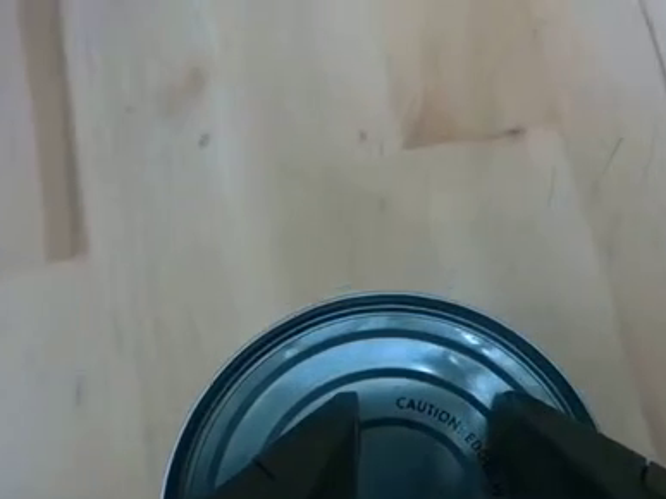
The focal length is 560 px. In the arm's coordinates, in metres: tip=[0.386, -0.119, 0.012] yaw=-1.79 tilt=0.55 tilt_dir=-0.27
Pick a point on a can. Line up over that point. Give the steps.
Can: pixel (407, 350)
Where the gripper would land: (433, 411)
Offset right in the image ≈ -0.005 m
Offset up in the image ≈ 0.013 m
Image right, in the arm's axes = (cos(yaw), sin(yaw)) = (cos(-1.79), sin(-1.79)) = (-0.217, -0.976)
Image up, in the arm's axes = (-sin(yaw), cos(yaw)) = (0.976, -0.217)
Move = offset right * image right + offset up * image up = -0.005 * (-0.217, -0.976) + 0.013 * (0.976, -0.217) = (0.014, 0.002) m
New position = tip + move = (0.386, -0.119) + (0.014, 0.002) = (0.400, -0.117) m
Length of the move = sqrt(0.014^2 + 0.002^2) = 0.014 m
Lined up to begin with (within 0.02 m)? 0.014 < 0.02, so yes
